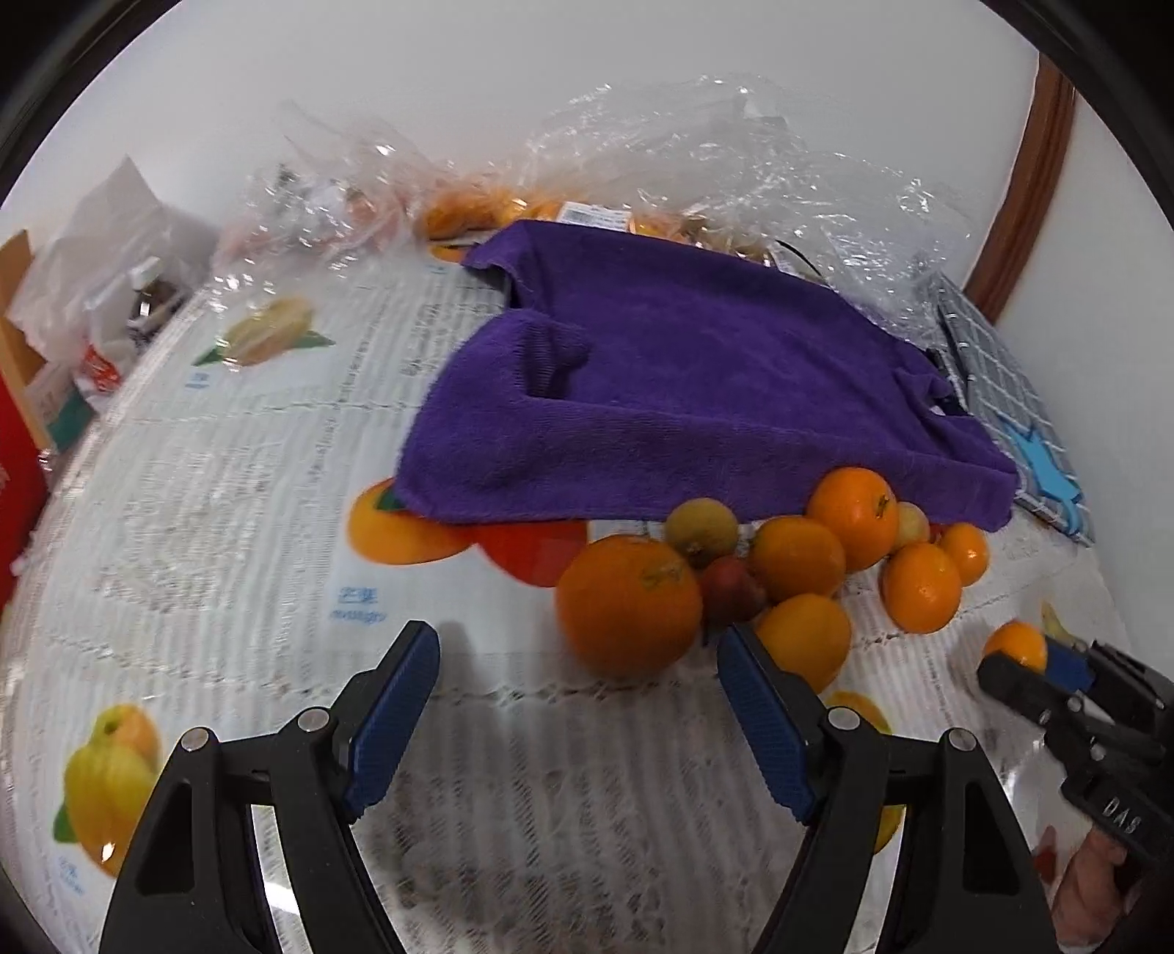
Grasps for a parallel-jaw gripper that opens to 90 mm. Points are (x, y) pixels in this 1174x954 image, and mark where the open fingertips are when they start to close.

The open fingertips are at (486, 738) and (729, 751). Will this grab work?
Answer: No

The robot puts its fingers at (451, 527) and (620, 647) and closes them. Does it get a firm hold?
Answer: No

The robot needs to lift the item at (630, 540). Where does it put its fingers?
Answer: [[531, 567], [713, 674]]

